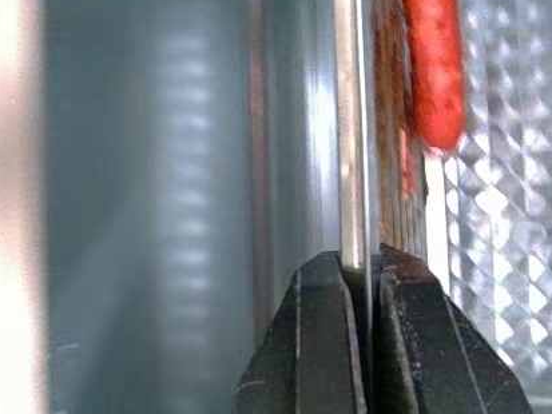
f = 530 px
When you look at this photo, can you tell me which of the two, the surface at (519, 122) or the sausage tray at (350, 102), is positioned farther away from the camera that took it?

surface at (519, 122)

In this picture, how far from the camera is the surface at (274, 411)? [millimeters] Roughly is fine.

59

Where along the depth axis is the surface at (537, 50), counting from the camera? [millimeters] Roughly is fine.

249

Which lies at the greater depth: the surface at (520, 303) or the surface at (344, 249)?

surface at (520, 303)

